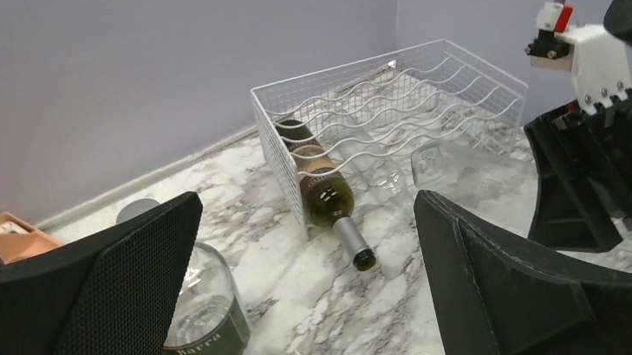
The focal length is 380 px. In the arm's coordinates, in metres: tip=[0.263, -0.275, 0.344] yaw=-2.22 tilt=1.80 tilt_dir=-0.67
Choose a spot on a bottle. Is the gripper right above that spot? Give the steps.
Bottle: at (328, 198)
Spot straight below the gripper: below the picture
Offset right in the picture ≈ 0.003 m
Offset up in the picture ≈ 0.264 m
Picture right, in the arm's axes = (cos(yaw), sin(yaw)) = (cos(-2.22), sin(-2.22)) = (-0.605, -0.797)
Picture up, in the arm's axes = (-sin(yaw), cos(yaw)) = (0.797, -0.605)
Move = offset right * picture right + offset up * picture up = 0.003 * (-0.605, -0.797) + 0.264 * (0.797, -0.605) = (0.209, -0.162) m
New position = tip + move = (0.263, -0.275) + (0.209, -0.162) = (0.472, -0.437) m
Distance to move = sqrt(0.209^2 + (-0.162)^2) = 0.264 m
Lined up (within 0.02 m)? 0.264 >= 0.02, so no
